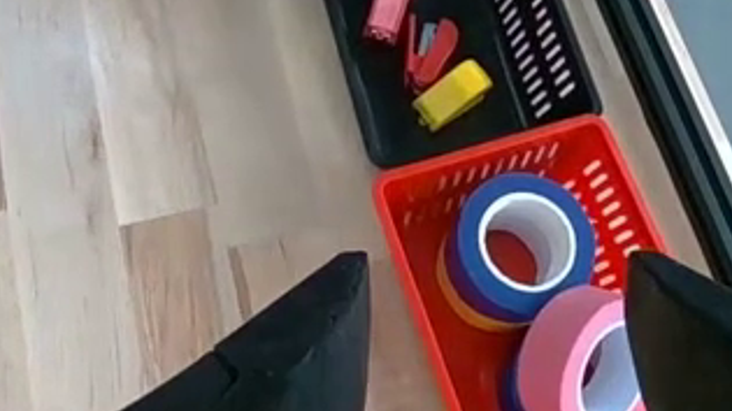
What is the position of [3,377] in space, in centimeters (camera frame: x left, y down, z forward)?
(14.9, 7.0, 32.8)

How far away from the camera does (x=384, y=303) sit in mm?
355

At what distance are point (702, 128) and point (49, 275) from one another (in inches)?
13.08

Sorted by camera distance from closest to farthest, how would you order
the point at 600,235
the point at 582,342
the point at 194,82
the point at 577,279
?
the point at 582,342
the point at 577,279
the point at 600,235
the point at 194,82

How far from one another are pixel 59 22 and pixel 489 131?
0.728 ft

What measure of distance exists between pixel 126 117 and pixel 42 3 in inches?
2.98

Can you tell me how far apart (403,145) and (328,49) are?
0.217 ft

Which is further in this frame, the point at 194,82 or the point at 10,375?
the point at 194,82

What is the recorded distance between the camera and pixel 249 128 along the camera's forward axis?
14.74 inches

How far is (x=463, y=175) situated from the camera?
1.091 ft

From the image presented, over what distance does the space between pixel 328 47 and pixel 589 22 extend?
15.2 centimetres

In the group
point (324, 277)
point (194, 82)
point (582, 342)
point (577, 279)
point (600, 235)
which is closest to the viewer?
point (324, 277)

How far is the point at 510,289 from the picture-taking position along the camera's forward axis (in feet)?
1.01

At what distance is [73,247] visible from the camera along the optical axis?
13.67 inches

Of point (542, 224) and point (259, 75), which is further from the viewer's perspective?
point (259, 75)

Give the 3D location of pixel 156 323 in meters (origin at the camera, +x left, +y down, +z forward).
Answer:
(0.090, 0.051, 0.341)

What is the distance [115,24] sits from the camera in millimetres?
383

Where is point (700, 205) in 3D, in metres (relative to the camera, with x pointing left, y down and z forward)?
(-0.175, 0.000, 0.379)

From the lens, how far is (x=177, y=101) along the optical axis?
1.228 ft

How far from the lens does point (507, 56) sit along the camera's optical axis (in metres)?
0.39

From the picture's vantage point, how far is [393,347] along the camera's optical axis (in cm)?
35.0

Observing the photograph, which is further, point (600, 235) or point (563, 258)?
point (600, 235)

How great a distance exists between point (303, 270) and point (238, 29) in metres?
0.13
